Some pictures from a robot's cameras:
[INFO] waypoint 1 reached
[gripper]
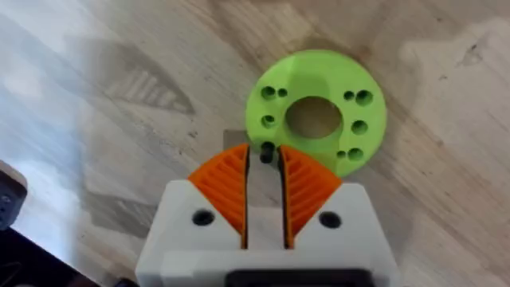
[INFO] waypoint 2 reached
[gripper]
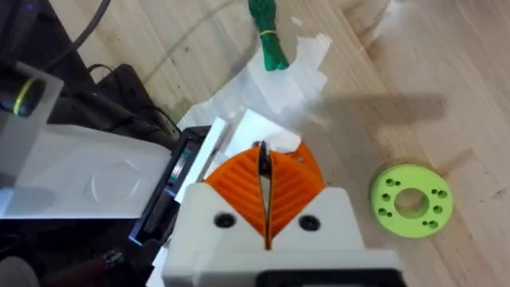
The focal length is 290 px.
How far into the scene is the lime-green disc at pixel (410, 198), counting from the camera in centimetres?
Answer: About 36.2 cm.
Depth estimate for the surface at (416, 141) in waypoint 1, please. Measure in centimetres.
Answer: It's about 19.8 cm away.
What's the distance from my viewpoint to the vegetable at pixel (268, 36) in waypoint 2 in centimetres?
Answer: It's roughly 36.4 cm from the lens.
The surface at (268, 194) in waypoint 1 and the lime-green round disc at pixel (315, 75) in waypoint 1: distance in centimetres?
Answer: Best guess: 10.5 cm.
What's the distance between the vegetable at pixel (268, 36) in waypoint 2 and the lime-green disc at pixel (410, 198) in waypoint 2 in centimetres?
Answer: Approximately 27.0 cm.
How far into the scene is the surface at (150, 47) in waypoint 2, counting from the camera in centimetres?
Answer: 42.6 cm, roughly.
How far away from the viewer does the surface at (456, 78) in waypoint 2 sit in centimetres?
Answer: 33.5 cm.
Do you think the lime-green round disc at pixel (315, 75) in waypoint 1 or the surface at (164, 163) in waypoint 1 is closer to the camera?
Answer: That's the lime-green round disc at pixel (315, 75) in waypoint 1.
